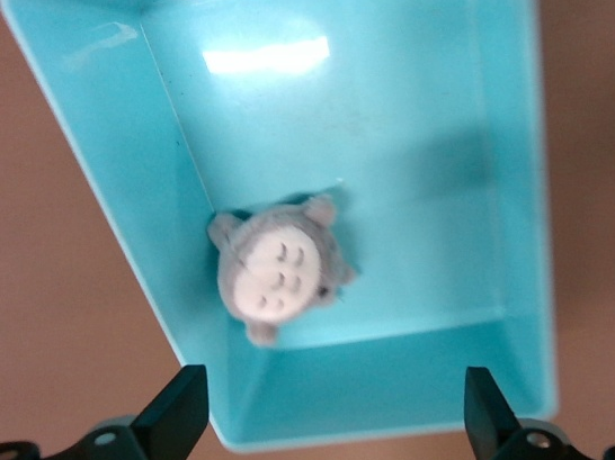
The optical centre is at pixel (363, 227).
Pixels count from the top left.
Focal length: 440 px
Query: Vector, fingertips to the grey plush toy, camera axes x right, y down, z forward, inches.
Result: (-1.8, -1.4, 5.3)
